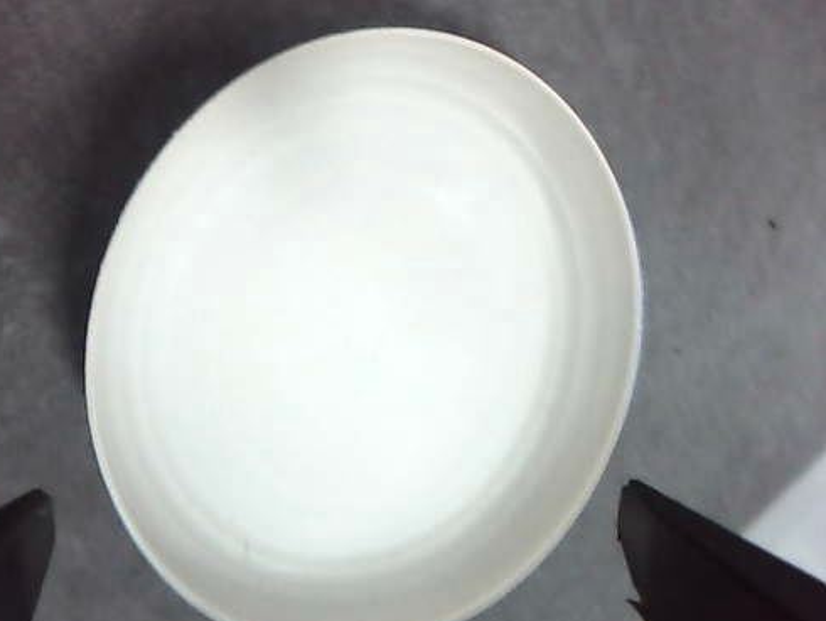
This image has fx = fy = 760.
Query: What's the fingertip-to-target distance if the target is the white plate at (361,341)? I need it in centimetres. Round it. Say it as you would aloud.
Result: Fifteen centimetres
